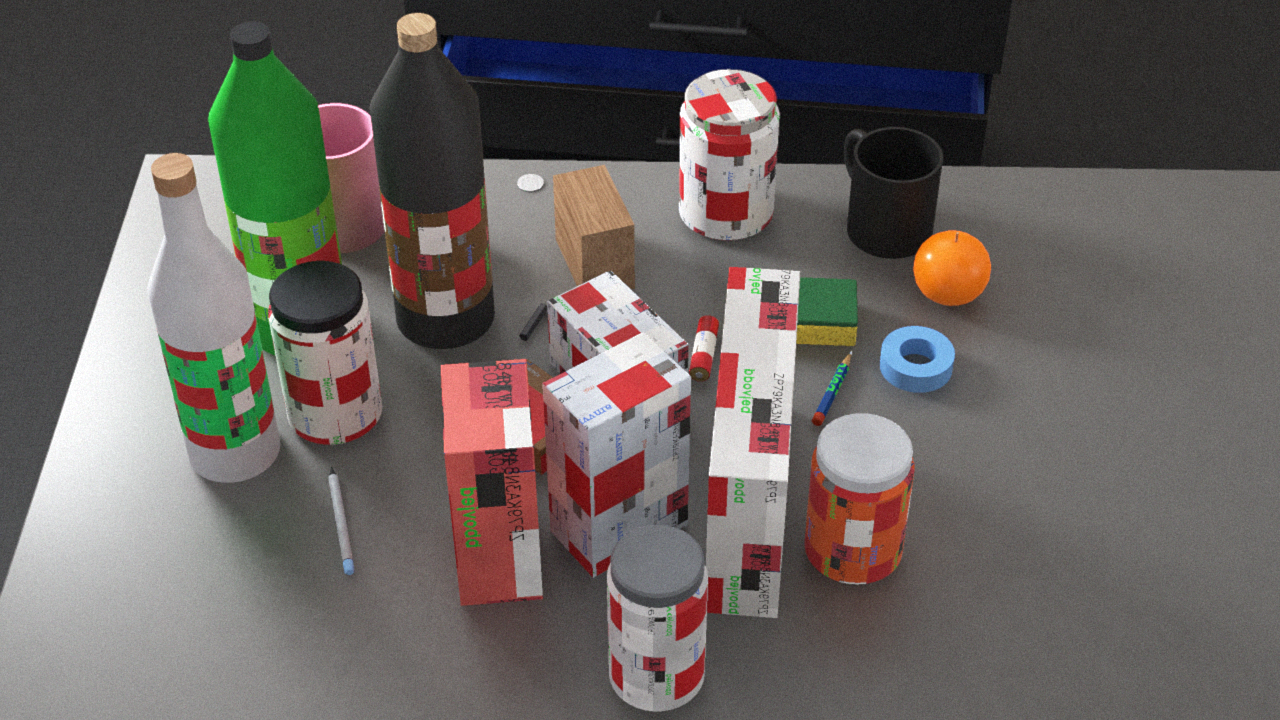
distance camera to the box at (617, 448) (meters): 1.43
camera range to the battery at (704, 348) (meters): 1.67
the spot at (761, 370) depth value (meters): 1.45
